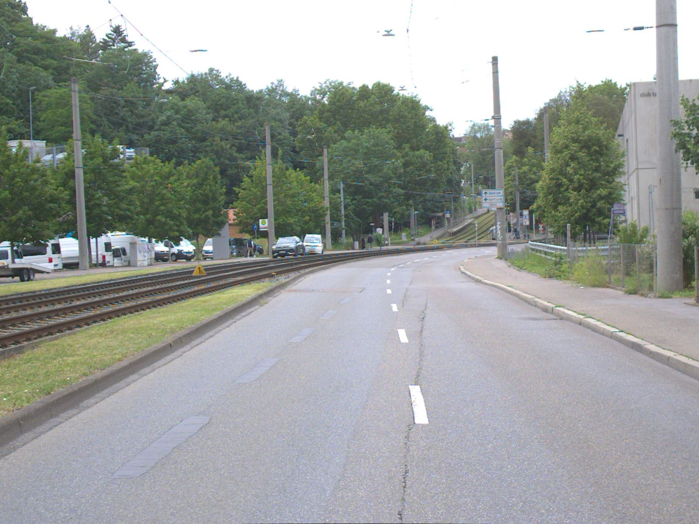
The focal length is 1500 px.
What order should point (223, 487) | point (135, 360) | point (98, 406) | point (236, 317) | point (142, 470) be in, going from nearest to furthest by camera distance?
1. point (223, 487)
2. point (142, 470)
3. point (98, 406)
4. point (135, 360)
5. point (236, 317)

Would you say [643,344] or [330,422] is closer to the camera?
[330,422]

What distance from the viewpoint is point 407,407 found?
13.0 metres

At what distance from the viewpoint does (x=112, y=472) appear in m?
9.65

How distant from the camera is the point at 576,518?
321 inches

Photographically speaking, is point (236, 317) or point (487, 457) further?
point (236, 317)

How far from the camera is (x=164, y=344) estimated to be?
19090 mm

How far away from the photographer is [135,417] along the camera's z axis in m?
12.6

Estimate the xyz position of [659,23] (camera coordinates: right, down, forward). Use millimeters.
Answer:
(7020, -5369, 33936)

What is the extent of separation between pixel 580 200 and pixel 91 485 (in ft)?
166

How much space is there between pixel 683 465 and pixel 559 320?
15982 mm

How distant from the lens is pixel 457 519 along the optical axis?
8028mm

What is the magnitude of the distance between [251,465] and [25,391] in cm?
451

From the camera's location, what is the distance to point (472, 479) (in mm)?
9526

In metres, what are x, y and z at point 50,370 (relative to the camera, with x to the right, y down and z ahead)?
(-3.28, 1.18, 16.42)

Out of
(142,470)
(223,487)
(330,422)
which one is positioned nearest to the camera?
(223,487)

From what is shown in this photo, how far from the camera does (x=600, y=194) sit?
5767 cm

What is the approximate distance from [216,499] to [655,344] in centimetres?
1158

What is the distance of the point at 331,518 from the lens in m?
8.09

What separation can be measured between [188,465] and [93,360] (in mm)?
7587

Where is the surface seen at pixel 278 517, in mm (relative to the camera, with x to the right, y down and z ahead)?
(-390, 1389, 8202)

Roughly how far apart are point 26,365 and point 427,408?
6.37 meters
